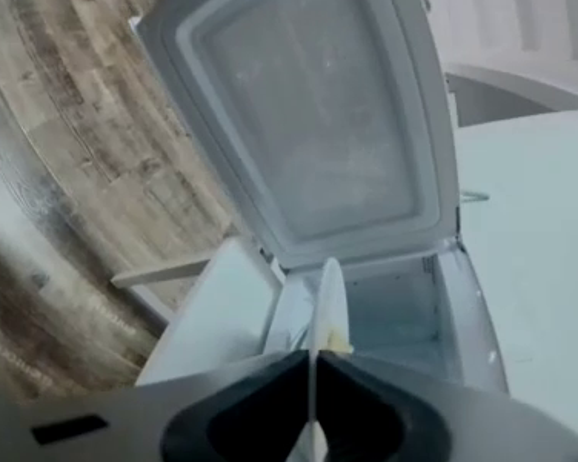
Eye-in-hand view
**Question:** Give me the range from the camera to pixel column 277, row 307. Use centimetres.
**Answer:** 29.6 centimetres

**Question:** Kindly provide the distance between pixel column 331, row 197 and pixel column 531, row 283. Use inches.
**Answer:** 23.3 inches

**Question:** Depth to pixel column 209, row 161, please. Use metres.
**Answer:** 0.247 metres

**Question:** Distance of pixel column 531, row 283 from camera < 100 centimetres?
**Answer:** yes

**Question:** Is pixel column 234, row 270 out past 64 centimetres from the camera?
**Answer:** no

